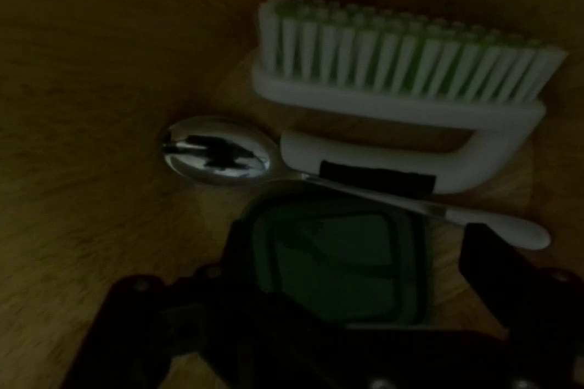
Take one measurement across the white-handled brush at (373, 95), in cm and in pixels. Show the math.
Physical size ≈ 10.6 cm
Endpoints: (252, 76), (538, 122)
Apparent size = √((538 - 252)² + (122 - 76)²) = 290 px
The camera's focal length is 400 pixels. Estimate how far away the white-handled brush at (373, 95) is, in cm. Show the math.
Depth = focal length × physical size / apparent size = 400 × 10.6 / 290 = 14.6 cm
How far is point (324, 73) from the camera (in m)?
0.144
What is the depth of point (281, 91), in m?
0.149
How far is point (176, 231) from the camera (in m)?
0.205
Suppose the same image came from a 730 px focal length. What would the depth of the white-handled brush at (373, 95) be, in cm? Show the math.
Depth = focal length × physical size / apparent size = 730 × 10.6 / 290 = 26.7 cm
